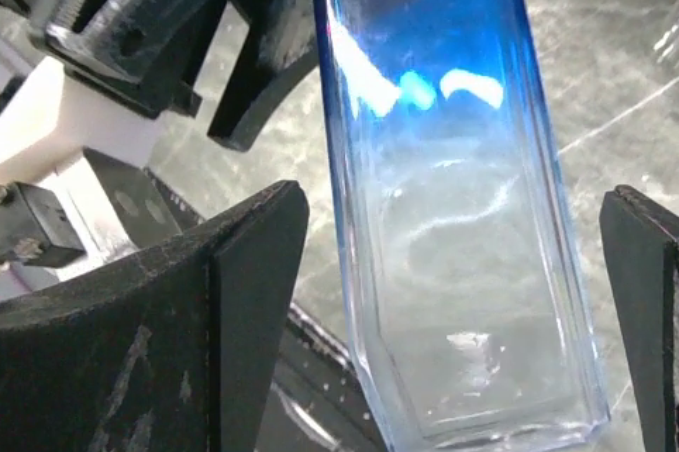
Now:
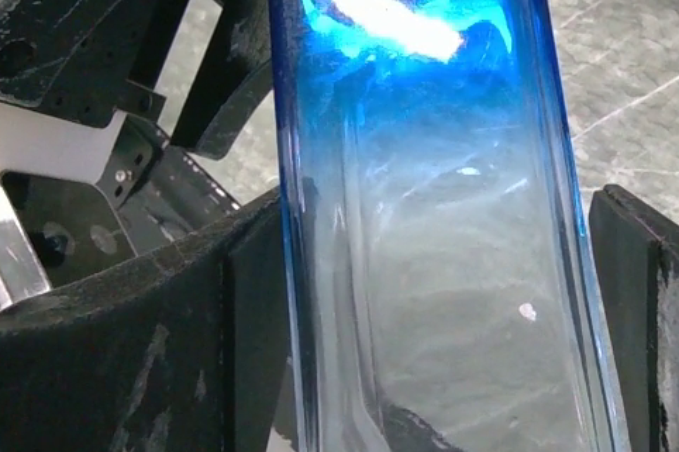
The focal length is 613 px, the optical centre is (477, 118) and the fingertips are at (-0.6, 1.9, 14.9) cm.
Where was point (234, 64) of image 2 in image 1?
[261, 69]
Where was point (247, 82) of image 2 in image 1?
[273, 84]
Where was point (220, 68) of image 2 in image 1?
[250, 72]
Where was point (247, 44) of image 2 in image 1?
[272, 53]
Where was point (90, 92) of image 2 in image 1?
[158, 83]
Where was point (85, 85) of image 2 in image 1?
[156, 77]
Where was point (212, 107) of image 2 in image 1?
[243, 104]
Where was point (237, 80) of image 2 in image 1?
[264, 82]
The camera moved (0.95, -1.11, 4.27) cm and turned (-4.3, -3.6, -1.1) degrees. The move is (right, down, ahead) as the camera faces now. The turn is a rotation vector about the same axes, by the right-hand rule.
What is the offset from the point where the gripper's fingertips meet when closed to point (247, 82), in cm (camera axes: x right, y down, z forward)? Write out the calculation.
In image 1: (273, 84)
Lens distortion: small
Corrected for the turn = (273, 84) rotated by (4.3, 3.6, 1.1) degrees = (315, 35)
Disparity in x = 315 - 247 = 68 px
Pixels from centre = 315 - 477 = -162 px
Depth = (focal length × move right - pixels from centre × move ahead) / disparity = (613 × 0.95 - (-162) × 4.27) / 68 = (582.35 - (-691.74)) / 68 = 1274.09 / 68 = 18.7 cm
Right of the camera = (x - centre x) × depth / focal length = (247 - 477) × 18.7 / 613 = -7.0 cm
Down from the camera = (y - centre y) × depth / focal length = (82 - 118) × 18.7 / 613 = -1.1 cm
From the fingertips = (right, down, depth) - fingertips = (-7.0, -1.1, 18.7) - (-0.6, 1.9, 14.9) = (-6.4, -3.0, 3.8) cm
If I closed now, would that point be between the fingertips? no
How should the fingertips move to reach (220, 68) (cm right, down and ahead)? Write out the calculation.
In image 1: (250, 72)
Lens distortion: small
Corrected for the turn = (250, 72) rotated by (4.3, 3.6, 1.1) degrees = (292, 23)
Disparity in x = 292 - 220 = 72 px
Pixels from centre = 292 - 477 = -185 px
Depth = (focal length × move right - pixels from centre × move ahead) / disparity = (613 × 0.95 - (-185) × 4.27) / 72 = (582.35 - (-789.95)) / 72 = 1372.3 / 72 = 19.1 cm
Right of the camera = (x - centre x) × depth / focal length = (220 - 477) × 19.1 / 613 = -8.0 cm
Down from the camera = (y - centre y) × depth / focal length = (68 - 118) × 19.1 / 613 = -1.6 cm
From the fingertips = (right, down, depth) - fingertips = (-8.0, -1.6, 19.1) - (-0.6, 1.9, 14.9) = (-7.4, -3.5, 4.2) cm
If I closed now, would that point be between the fingertips? no
